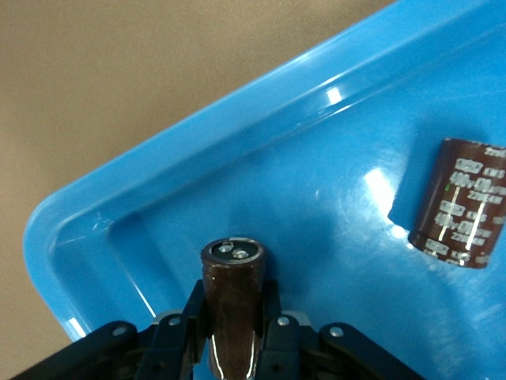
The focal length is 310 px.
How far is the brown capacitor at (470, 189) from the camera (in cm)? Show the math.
Physical size ≈ 4.5 cm
Endpoints: (445, 260), (486, 144)
Size in the image = √((486 - 445)² + (260 - 144)²) = 123 px
Depth = focal length · physical size / size in the image = 310 · 4.5 / 123 = 11.3 cm
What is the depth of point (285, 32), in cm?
13.0
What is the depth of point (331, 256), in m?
0.15
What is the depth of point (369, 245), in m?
0.15
